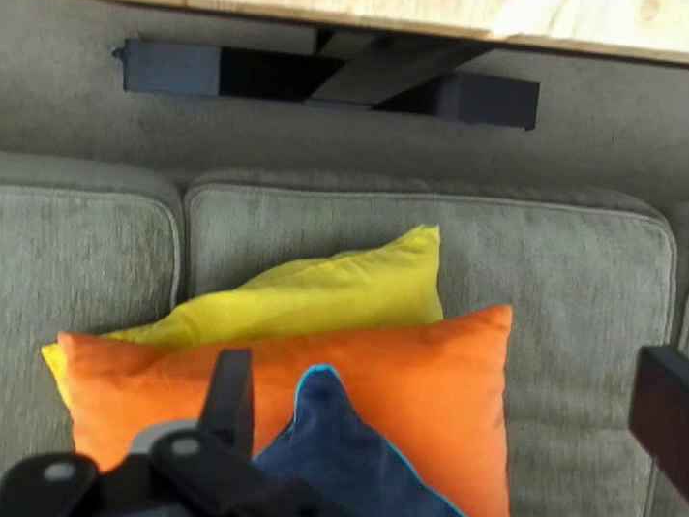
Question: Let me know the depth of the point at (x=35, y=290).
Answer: 56.6 centimeters

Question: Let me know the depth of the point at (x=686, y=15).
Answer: 42.4 centimeters

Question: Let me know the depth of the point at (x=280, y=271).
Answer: 59.6 centimeters

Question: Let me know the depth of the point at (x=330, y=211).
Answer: 63.5 centimeters

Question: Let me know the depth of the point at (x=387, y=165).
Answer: 89.9 centimeters

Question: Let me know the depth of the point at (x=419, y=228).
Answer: 63.3 centimeters

